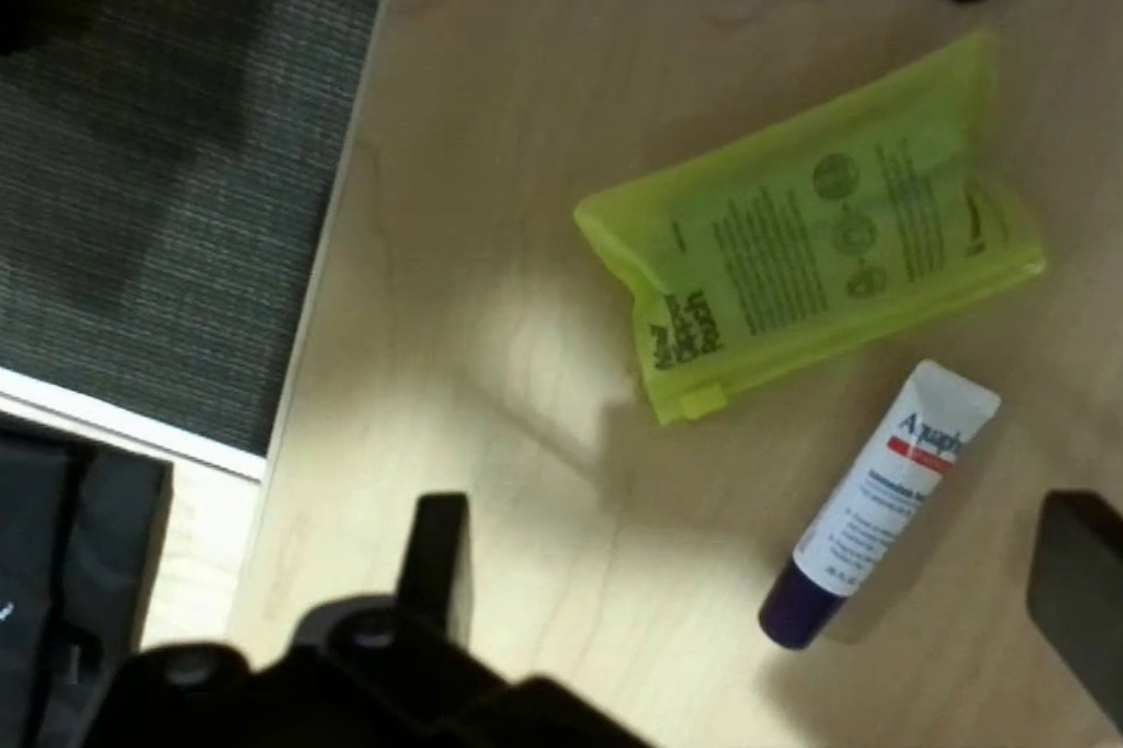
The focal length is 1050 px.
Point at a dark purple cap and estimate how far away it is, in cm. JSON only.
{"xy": [801, 609], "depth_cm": 27.4}
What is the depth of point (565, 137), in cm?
24.5
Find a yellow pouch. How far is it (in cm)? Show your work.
Pixel: (807, 230)
Endpoints: (630, 313), (980, 166)
Size in pixels = √((980 - 630)² + (313 - 166)²) = 380 px
True size ≈ 8.3 cm
Depth = focal length × true size / size in pixels = 1050 × 8.3 / 380 = 22.9 cm
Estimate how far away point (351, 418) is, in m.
0.273
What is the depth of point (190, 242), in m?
1.049
